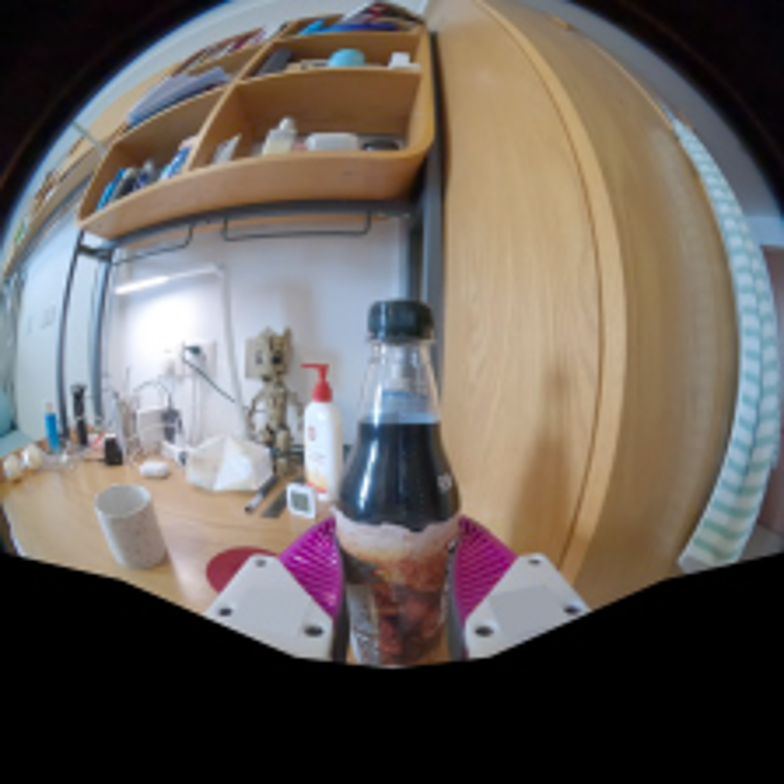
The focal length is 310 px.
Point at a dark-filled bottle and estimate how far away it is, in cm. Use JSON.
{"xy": [397, 502], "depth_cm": 9.7}
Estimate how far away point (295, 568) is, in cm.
8.8
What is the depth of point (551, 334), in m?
0.197
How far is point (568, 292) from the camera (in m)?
0.173
